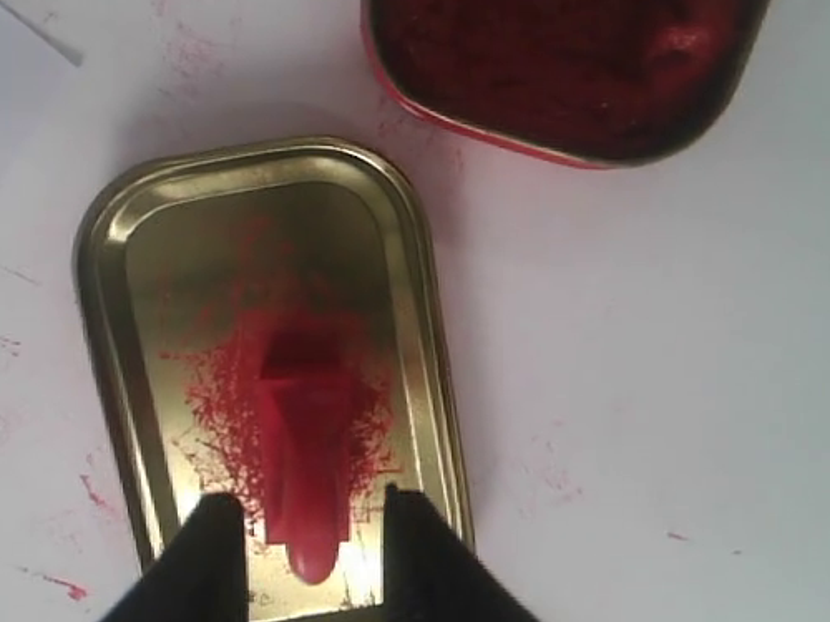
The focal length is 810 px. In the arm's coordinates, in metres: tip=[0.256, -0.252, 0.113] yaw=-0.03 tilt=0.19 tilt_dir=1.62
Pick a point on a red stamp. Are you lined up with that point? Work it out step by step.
Red stamp: pixel (307, 451)
Where the gripper would land: (313, 424)
Gap right in the image ≈ -0.001 m
Gap up in the image ≈ -0.005 m
Image right, in the arm's axes = (cos(yaw), sin(yaw)) = (cos(-0.03), sin(-0.03)) = (1.000, -0.030)
Image up, in the arm's axes = (-sin(yaw), cos(yaw)) = (0.030, 1.000)
Move = gap right * image right + gap up * image up = -0.001 * (1.000, -0.030) + (-0.005) * (0.030, 1.000) = (-0.001, -0.005) m
Goal = tip + move = (0.256, -0.252) + (-0.001, -0.005) = (0.255, -0.257) m
Length of the move = sqrt((-0.001)^2 + (-0.005)^2) = 0.005 m
Lined up (within 0.02 m)? 0.005 < 0.02, so yes
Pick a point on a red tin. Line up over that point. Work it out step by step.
Red tin: pixel (553, 53)
Where the gripper would land: (313, 424)
Gap right in the image ≈ 0.054 m
Gap up in the image ≈ 0.082 m
Image right, in the arm's axes = (cos(yaw), sin(yaw)) = (cos(-0.03), sin(-0.03)) = (1.000, -0.030)
Image up, in the arm's axes = (-sin(yaw), cos(yaw)) = (0.030, 1.000)
Move = gap right * image right + gap up * image up = 0.054 * (1.000, -0.030) + 0.082 * (0.030, 1.000) = (0.056, 0.080) m
Goal = tip + move = (0.256, -0.252) + (0.056, 0.080) = (0.312, -0.172) m
Length of the move = sqrt(0.056^2 + 0.080^2) = 0.098 m
Lined up already (within 0.02 m)? 0.098 >= 0.02, so no
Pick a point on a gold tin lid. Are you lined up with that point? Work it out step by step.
Gold tin lid: pixel (105, 304)
Where the gripper would land: (313, 424)
Gap right in the image ≈ -0.051 m
Gap up in the image ≈ 0.024 m
Image right, in the arm's axes = (cos(yaw), sin(yaw)) = (cos(-0.03), sin(-0.03)) = (1.000, -0.030)
Image up, in the arm's axes = (-sin(yaw), cos(yaw)) = (0.030, 1.000)
Move = gap right * image right + gap up * image up = -0.051 * (1.000, -0.030) + 0.024 * (0.030, 1.000) = (-0.050, 0.026) m
Goal = tip + move = (0.256, -0.252) + (-0.050, 0.026) = (0.206, -0.226) m
Length of the move = sqrt((-0.050)^2 + 0.026^2) = 0.056 m
Lined up (within 0.02 m)? 0.056 >= 0.02, so no
